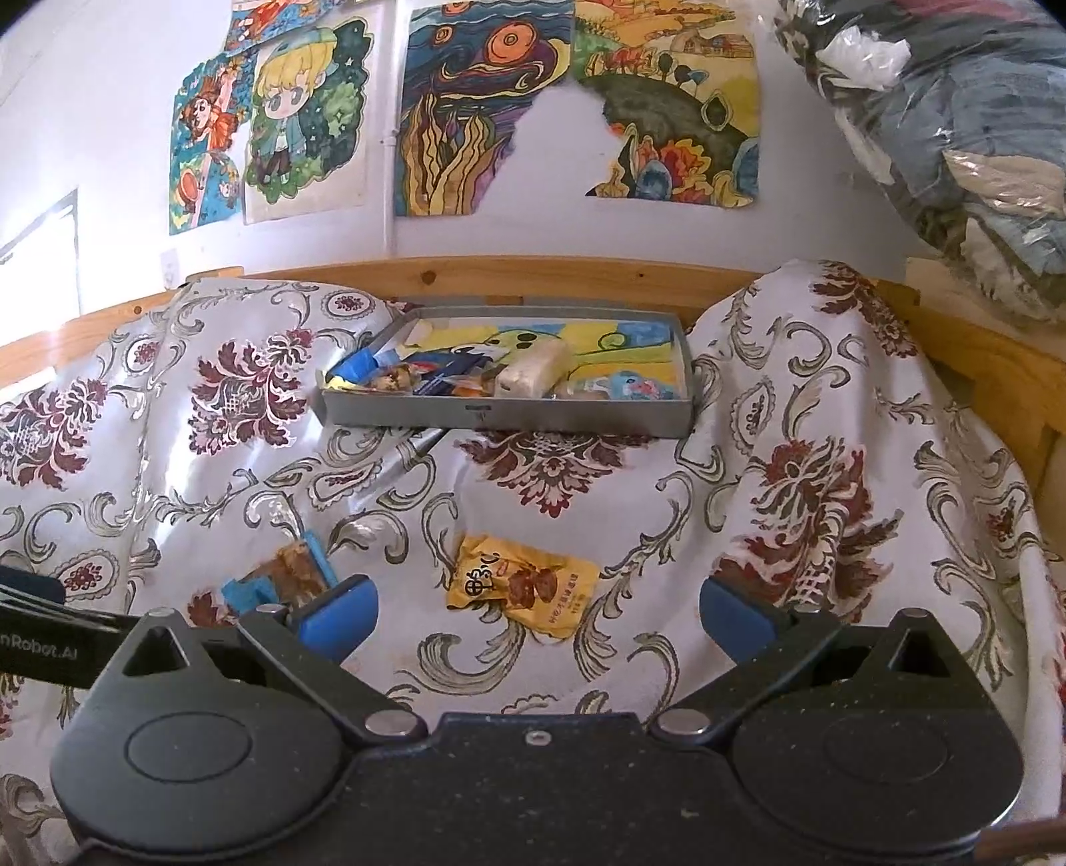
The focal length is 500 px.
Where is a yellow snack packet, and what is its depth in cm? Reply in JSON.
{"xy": [545, 590], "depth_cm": 33.0}
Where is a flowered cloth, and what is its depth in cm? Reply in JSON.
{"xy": [831, 476], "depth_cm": 26.0}
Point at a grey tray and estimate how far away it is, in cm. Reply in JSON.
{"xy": [667, 419], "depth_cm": 41.1}
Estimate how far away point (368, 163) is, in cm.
65.0
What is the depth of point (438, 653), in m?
0.28
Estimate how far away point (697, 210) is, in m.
0.61
